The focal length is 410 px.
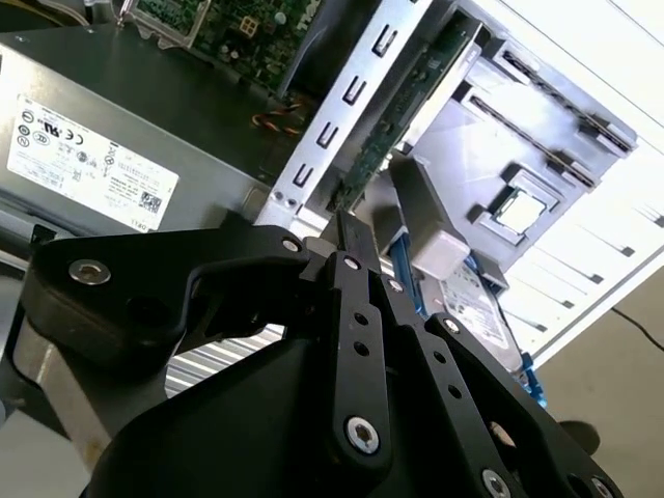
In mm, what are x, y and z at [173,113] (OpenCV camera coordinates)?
(-83, -71, 215)

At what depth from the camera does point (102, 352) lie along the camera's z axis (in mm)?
65

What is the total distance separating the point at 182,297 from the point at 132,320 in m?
0.011

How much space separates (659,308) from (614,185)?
1.338 metres

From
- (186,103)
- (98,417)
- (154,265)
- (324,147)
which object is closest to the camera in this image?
(98,417)

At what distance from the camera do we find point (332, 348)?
79 mm

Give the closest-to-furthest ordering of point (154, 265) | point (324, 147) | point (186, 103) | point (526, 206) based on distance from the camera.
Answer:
point (154, 265) < point (324, 147) < point (186, 103) < point (526, 206)

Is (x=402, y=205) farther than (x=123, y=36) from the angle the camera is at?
Yes

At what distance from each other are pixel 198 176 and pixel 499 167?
265 mm

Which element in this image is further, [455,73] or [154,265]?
[455,73]

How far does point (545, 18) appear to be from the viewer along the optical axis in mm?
302

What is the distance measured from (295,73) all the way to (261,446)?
164 millimetres

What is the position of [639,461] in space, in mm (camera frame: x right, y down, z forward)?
(1552, 1071, 2045)

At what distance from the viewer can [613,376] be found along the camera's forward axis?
5.627 feet

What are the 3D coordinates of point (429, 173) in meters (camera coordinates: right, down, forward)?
(0.087, -0.066, 0.362)

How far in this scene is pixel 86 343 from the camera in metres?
0.065

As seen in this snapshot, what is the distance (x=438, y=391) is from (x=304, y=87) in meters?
0.151

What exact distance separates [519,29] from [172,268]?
32.9cm

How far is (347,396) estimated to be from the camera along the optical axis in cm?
6.7

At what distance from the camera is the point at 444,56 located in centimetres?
25.9

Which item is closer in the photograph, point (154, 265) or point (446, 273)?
point (154, 265)

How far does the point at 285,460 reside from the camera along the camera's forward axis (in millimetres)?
60

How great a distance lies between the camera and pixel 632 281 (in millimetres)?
430
